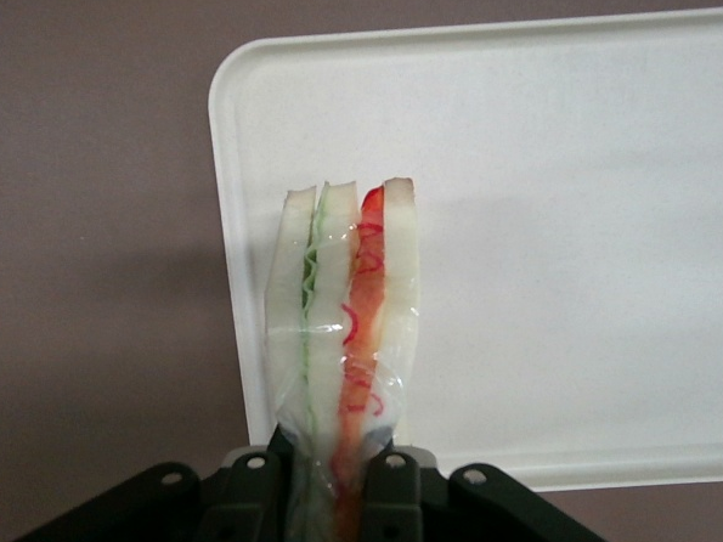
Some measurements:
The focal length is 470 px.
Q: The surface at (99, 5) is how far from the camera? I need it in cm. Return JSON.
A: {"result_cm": 25.5}
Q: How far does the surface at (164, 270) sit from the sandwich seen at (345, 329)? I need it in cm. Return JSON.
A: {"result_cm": 18.6}
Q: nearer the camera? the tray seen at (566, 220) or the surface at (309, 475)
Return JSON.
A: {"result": "surface at (309, 475)"}
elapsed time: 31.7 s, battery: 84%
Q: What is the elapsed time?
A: 31.7 s
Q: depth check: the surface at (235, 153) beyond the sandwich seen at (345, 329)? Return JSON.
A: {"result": true}
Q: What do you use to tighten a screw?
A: A screwdriver
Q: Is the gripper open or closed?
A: The gripper is closed around a wrapped sandwich.
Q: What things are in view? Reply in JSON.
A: ["wrapped sandwich", "white tray", "black gripper", "brownish surface"]
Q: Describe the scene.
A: A black gripper is holding a sandwich in clear wrapping, with green and red fillings between slices of white bread. Behind it, a white tray with rounded corners rests on a plain brownish surface.
